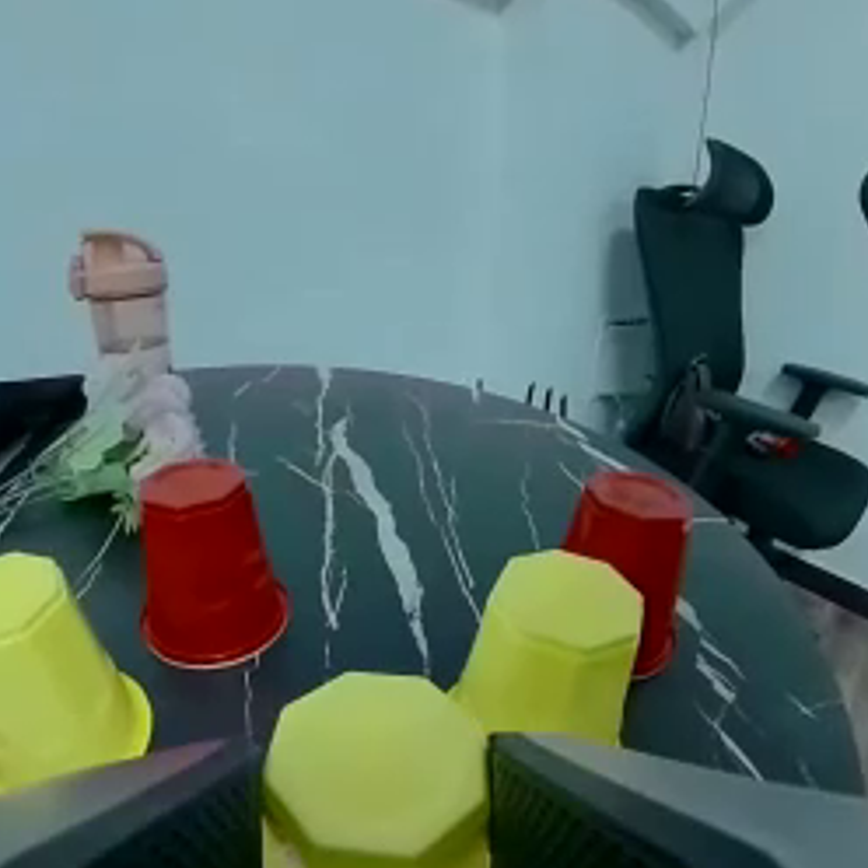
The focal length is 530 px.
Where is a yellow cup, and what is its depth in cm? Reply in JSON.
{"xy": [43, 701], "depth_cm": 14.8}
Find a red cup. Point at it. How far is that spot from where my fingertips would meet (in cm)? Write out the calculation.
Where the fingertips would meet: at (399, 725), depth ≈ 11.0 cm
Red cup: at (211, 589), depth ≈ 21.9 cm
Forward = object depth − fingertip depth = 21.9 − 11.0 = 10.9 cm
Right of the fingertips ≈ -7.3 cm
Down from the fingertips ≈ -0.7 cm
Distance = √(forward² + right² + down²) = √(10.9² + (-7.3)² + (-0.7)²) = 13.1 cm
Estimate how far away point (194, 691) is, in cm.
21.5
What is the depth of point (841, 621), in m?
1.152
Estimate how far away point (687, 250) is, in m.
1.054
